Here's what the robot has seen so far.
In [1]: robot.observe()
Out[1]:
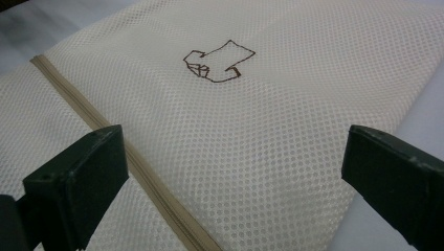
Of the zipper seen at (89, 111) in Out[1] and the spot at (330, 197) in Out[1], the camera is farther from the zipper seen at (89, 111) in Out[1].
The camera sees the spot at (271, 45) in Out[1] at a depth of 218 mm.
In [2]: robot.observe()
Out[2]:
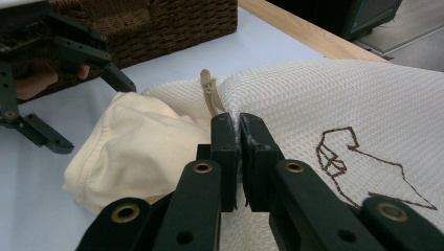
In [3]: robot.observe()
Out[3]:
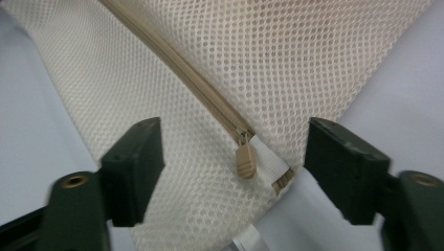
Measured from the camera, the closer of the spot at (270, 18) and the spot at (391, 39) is the spot at (270, 18).
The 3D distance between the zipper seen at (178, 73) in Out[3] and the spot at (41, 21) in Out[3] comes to 189 mm.
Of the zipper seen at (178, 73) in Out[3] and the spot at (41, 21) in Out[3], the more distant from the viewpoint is the spot at (41, 21) in Out[3].
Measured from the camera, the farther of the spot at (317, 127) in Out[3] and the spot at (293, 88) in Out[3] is the spot at (293, 88) in Out[3].
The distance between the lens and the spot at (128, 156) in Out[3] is 64 mm.
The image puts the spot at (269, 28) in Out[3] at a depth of 118 mm.
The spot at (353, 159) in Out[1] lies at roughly 84 mm from the camera.
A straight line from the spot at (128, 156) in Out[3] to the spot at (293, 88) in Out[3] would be 84 mm long.
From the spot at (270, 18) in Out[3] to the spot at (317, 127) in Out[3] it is 65 mm.
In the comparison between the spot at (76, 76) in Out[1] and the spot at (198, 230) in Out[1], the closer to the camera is the spot at (198, 230) in Out[1].
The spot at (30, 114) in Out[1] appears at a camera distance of 200 mm.
